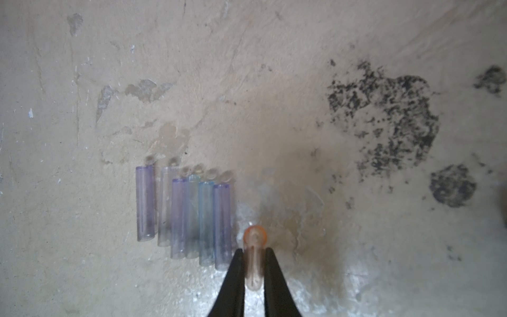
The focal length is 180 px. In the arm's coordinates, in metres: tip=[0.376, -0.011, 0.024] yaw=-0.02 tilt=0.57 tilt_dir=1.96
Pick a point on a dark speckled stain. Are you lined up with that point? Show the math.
Dark speckled stain: pixel (384, 118)
Going straight down, the gripper lands at: (254, 256)
Error right in the picture ≈ 0.068 m
Error up in the picture ≈ 0.070 m
Picture right, in the arm's axes = (cos(yaw), sin(yaw)) = (cos(-0.02), sin(-0.02)) = (1.000, -0.020)
Picture up, in the arm's axes = (-sin(yaw), cos(yaw)) = (0.020, 1.000)
Move = error right × picture right + error up × picture up = 0.068 × (1.000, -0.020) + 0.070 × (0.020, 1.000) = (0.069, 0.069) m
Target = tip + move = (0.376, -0.011) + (0.069, 0.069) = (0.445, 0.058) m
Distance to move = √(0.069² + 0.069²) = 0.098 m
Lined up (within 0.02 m)? 0.098 ≥ 0.02, so no
